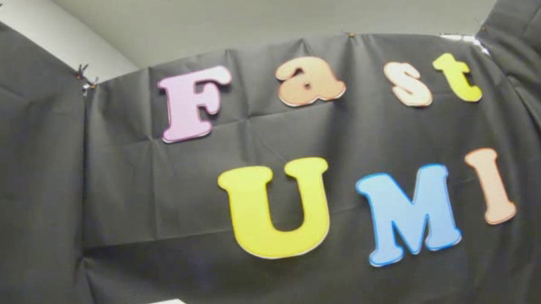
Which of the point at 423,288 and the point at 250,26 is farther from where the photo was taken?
the point at 250,26

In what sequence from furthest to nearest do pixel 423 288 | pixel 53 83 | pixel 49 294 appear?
1. pixel 53 83
2. pixel 423 288
3. pixel 49 294

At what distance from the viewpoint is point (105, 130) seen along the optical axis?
108.5 centimetres

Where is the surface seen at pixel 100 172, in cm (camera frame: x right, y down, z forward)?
(-65.3, 7.3, 98.4)

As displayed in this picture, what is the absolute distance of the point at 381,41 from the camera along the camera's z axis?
119.3 centimetres

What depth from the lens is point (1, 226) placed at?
52.7 centimetres

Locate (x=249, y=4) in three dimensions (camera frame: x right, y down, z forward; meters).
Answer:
(-0.100, -1.568, 2.392)

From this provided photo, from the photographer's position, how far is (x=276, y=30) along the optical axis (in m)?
2.704

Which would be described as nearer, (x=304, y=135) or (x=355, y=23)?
(x=304, y=135)

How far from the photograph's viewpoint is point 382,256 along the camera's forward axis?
32.97 inches

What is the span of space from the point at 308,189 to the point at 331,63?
61.3cm

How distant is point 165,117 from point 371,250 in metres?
0.928

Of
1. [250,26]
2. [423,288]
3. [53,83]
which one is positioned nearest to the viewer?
[423,288]

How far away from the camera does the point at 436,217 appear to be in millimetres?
882

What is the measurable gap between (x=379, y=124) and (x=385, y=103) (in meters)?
0.114

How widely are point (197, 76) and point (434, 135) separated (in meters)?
0.984

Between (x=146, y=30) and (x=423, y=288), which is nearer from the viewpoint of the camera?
(x=423, y=288)

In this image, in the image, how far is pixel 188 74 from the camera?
1.189 meters

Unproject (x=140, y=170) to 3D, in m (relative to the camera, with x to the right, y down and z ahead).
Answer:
(-0.472, 0.066, 0.984)

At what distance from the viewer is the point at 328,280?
0.806m

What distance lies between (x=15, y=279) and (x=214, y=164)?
776 mm

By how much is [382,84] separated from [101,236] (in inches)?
49.36

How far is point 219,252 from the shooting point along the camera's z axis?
32.94 inches
